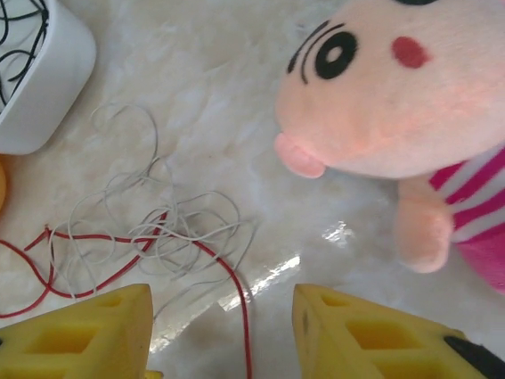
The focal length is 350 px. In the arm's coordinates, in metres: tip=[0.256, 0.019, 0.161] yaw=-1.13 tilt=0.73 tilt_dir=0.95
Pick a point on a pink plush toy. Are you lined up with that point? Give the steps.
Pink plush toy: pixel (389, 93)
Going straight down, the gripper lands at: (312, 257)
Gap right in the image: about 0.049 m
Gap up in the image: about 0.073 m
Image right, in the arm's axes = (cos(yaw), sin(yaw)) = (cos(-1.13), sin(-1.13)) = (0.427, -0.904)
Image up, in the arm's axes = (-sin(yaw), cos(yaw)) = (0.904, 0.427)
Move = gap right * image right + gap up * image up = 0.049 * (0.427, -0.904) + 0.073 * (0.904, 0.427) = (0.087, -0.013) m
New position = tip + move = (0.256, 0.019) + (0.087, -0.013) = (0.343, 0.006) m
Length of the move = sqrt(0.087^2 + (-0.013)^2) = 0.088 m
Lined up (within 0.02 m)? 0.088 >= 0.02, so no
